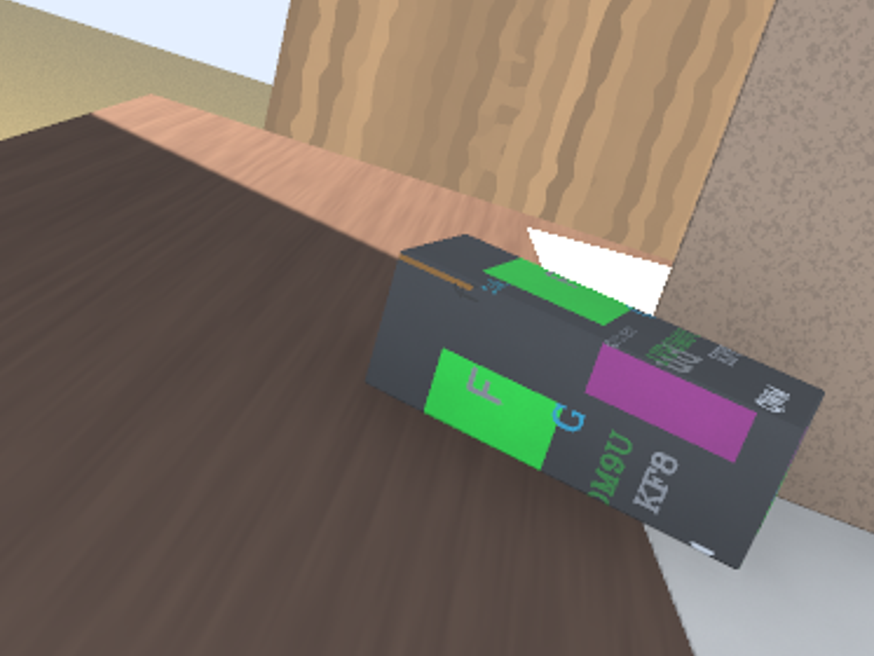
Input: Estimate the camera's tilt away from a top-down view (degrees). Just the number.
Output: 69
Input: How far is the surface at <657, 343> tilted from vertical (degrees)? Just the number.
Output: 90
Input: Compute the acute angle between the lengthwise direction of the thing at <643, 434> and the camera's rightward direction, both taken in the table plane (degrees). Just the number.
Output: 29
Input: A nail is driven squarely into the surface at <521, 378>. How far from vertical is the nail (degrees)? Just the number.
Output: 90
